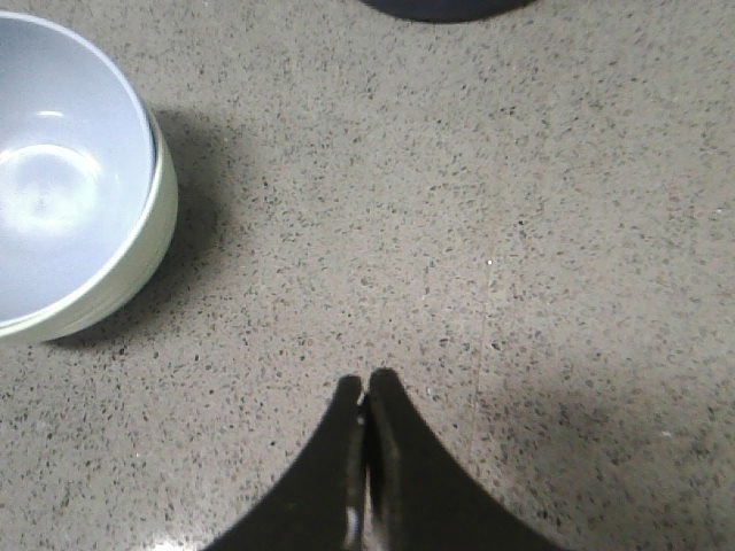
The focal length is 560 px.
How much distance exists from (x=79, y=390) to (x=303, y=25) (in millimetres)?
234

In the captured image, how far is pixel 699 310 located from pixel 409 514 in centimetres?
21.5

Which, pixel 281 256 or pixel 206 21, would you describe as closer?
pixel 281 256

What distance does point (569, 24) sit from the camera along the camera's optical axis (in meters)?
0.307

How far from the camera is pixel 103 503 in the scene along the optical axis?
24.1cm

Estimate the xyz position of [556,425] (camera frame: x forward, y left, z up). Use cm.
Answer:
(22.5, -7.6, -6.5)

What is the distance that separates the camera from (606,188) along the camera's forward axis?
0.866 ft

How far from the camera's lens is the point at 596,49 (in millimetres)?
297

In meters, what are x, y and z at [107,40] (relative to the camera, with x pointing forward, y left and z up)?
(0.360, 0.162, 0.140)

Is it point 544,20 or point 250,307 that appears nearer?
point 250,307

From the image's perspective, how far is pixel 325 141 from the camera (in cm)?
30.1

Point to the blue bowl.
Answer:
(57, 189)

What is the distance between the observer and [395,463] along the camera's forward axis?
7.9 cm

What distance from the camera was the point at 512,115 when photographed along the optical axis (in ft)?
0.948

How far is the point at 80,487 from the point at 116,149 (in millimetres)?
153

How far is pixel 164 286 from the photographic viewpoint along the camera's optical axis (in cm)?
28.0

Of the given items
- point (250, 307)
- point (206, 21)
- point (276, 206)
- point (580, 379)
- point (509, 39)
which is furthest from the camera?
point (206, 21)

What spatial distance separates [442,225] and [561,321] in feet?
0.226

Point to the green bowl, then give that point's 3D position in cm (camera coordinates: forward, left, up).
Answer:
(155, 230), at (23.7, 8.7, 1.3)
